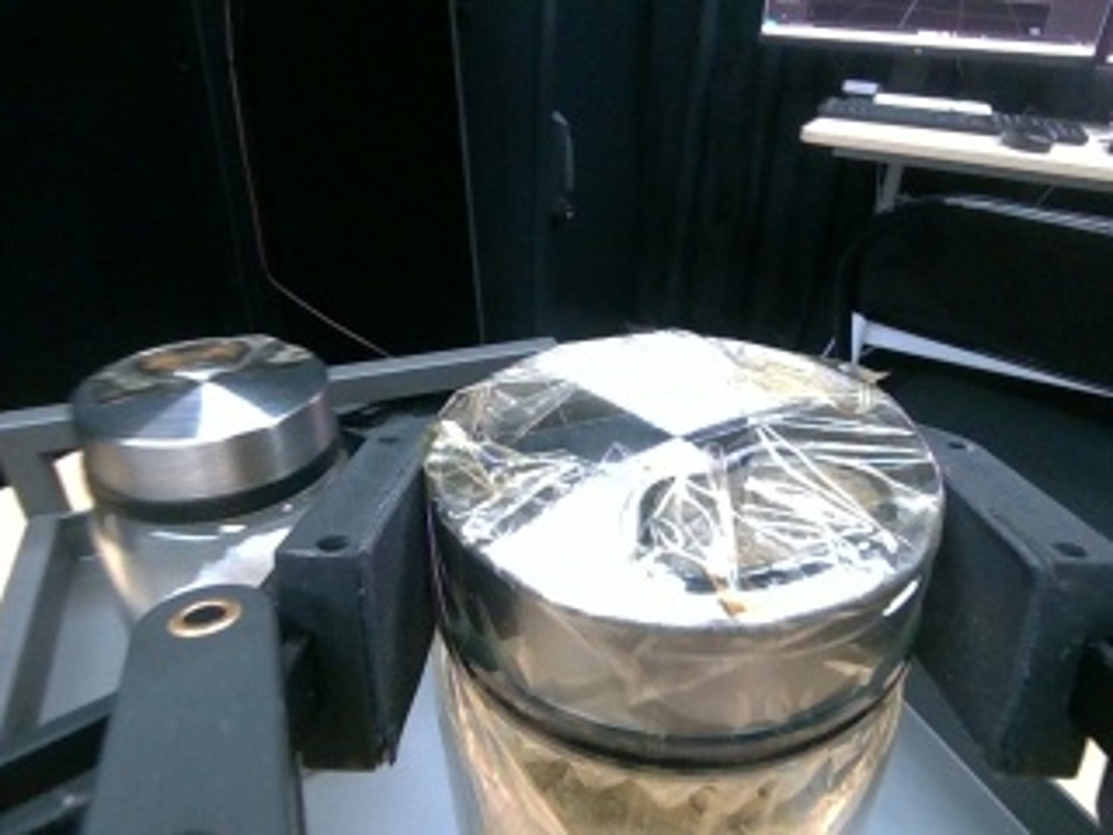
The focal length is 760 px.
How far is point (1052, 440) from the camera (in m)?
1.160
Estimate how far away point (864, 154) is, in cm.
144.0
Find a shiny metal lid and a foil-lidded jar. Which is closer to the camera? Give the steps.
Shiny metal lid: pixel (206, 419), depth ≈ 15.6 cm
Foil-lidded jar: pixel (686, 478), depth ≈ 8.1 cm
Comparison: 8.1 < 15.6
Closer: foil-lidded jar
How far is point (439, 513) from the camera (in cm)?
7.7
